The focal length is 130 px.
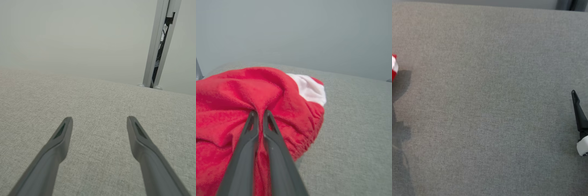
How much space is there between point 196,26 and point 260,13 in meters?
0.300

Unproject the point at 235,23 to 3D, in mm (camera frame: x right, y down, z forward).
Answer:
(-229, -301, 506)

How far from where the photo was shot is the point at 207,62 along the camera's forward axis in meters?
0.631

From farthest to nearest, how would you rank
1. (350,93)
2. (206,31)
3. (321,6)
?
(206,31), (321,6), (350,93)

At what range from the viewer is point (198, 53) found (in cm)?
59.8

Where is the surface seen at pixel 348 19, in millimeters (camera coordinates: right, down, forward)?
(179, -263, 500)

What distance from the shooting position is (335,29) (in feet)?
1.714

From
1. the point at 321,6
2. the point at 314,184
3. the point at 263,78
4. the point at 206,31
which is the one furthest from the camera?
the point at 206,31

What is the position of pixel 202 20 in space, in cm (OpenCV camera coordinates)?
(-37.7, -32.9, 49.8)

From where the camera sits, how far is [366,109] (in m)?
0.253

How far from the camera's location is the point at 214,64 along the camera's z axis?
636mm

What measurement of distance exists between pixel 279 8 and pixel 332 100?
1.330ft

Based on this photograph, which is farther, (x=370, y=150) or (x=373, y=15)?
(x=373, y=15)

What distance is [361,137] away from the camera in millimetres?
205

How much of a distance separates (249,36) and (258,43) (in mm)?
47

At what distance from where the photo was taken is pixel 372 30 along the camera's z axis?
52.2cm

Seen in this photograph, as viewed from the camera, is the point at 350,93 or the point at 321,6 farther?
the point at 321,6

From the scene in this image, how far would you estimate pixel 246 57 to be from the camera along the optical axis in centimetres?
60.1

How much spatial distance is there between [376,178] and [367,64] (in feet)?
1.738

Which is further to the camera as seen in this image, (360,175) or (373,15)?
(373,15)

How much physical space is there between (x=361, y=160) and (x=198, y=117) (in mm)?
190

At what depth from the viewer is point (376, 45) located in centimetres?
55.5

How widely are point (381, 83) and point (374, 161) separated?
0.217m
